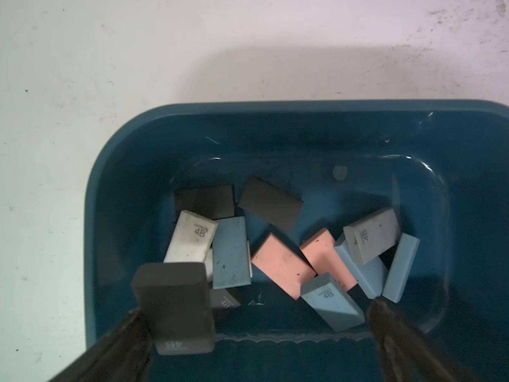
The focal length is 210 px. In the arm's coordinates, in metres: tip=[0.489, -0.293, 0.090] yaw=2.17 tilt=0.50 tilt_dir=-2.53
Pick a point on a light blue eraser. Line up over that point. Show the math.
Light blue eraser: pixel (231, 252)
Where the gripper would land: (265, 263)
Offset right in the image ≈ -0.024 m
Offset up in the image ≈ 0.011 m
Image right, in the arm's axes = (cos(yaw), sin(yaw)) = (cos(2.17), sin(2.17)) = (-0.564, 0.826)
Image up, in the arm's axes = (-sin(yaw), cos(yaw)) = (-0.826, -0.564)
Move = offset right × image right + offset up × image up = -0.024 × (-0.564, 0.826) + 0.011 × (-0.826, -0.564) = (0.004, -0.026) m
Goal = tip + move = (0.489, -0.293) + (0.004, -0.026) = (0.493, -0.319) m
Length of the move = √(0.004² + (-0.026)²) = 0.026 m
Lined up already (within 0.02 m)? 0.026 ≥ 0.02, so no
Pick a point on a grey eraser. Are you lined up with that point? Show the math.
Grey eraser: pixel (370, 235)
Where the gripper would land: (265, 263)
Offset right in the image ≈ 0.073 m
Offset up in the image ≈ 0.022 m
Image right, in the arm's axes = (cos(yaw), sin(yaw)) = (cos(2.17), sin(2.17)) = (-0.564, 0.826)
Image up, in the arm's axes = (-sin(yaw), cos(yaw)) = (-0.826, -0.564)
Move = offset right × image right + offset up × image up = 0.073 × (-0.564, 0.826) + 0.022 × (-0.826, -0.564) = (-0.059, 0.048) m
Goal = tip + move = (0.489, -0.293) + (-0.059, 0.048) = (0.430, -0.245) m
Length of the move = √((-0.059)² + 0.048²) = 0.076 m
Lined up (within 0.02 m)? 0.076 ≥ 0.02, so no
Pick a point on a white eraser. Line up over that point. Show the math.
White eraser: pixel (191, 238)
Where the gripper would land: (265, 263)
Offset right in the image ≈ -0.049 m
Offset up in the image ≈ 0.022 m
Image right, in the arm's axes = (cos(yaw), sin(yaw)) = (cos(2.17), sin(2.17)) = (-0.564, 0.826)
Image up, in the arm's axes = (-sin(yaw), cos(yaw)) = (-0.826, -0.564)
Move = offset right × image right + offset up × image up = -0.049 × (-0.564, 0.826) + 0.022 × (-0.826, -0.564) = (0.009, -0.053) m
Goal = tip + move = (0.489, -0.293) + (0.009, -0.053) = (0.498, -0.346) m
Length of the move = √(0.009² + (-0.053)²) = 0.054 m
Lined up already (within 0.02 m)? 0.054 ≥ 0.02, so no
